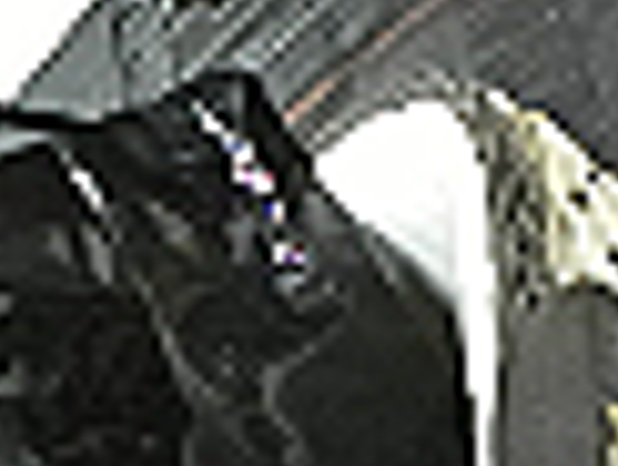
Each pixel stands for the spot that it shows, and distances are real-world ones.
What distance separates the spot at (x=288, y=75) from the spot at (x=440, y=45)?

About 10.9 inches apart.

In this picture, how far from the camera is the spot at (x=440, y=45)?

39.8 inches or so.

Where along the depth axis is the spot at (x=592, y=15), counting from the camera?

Roughly 33.9 inches from the viewpoint.

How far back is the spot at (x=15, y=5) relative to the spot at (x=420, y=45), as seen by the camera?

Just about 17.9 inches.

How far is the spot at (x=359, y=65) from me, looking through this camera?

44.1 inches, roughly.

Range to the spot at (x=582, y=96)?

Its depth is about 33.8 inches.

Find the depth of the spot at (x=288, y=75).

About 48.3 inches.

